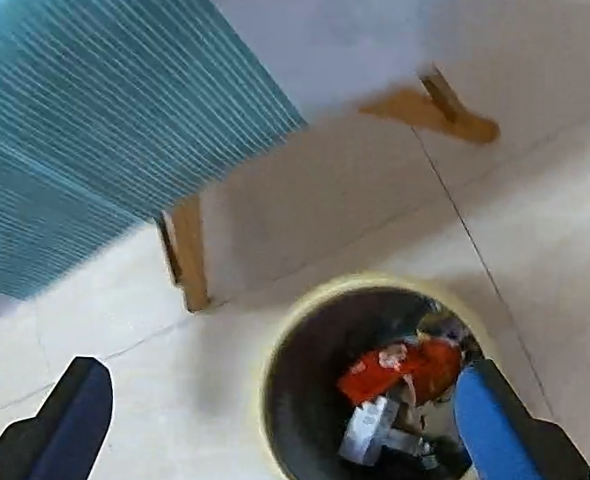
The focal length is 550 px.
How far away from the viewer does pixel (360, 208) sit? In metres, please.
About 0.772 m from the camera.
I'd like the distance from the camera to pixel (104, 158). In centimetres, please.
Pixel (104, 158) sits about 24.5 cm away.
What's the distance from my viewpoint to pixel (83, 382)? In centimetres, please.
It's roughly 10.1 cm from the lens.
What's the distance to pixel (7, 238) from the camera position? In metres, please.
It's about 0.267 m away.
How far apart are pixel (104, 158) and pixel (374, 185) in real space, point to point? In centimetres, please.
~56.7 cm
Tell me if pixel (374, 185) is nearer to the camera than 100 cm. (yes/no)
Yes.
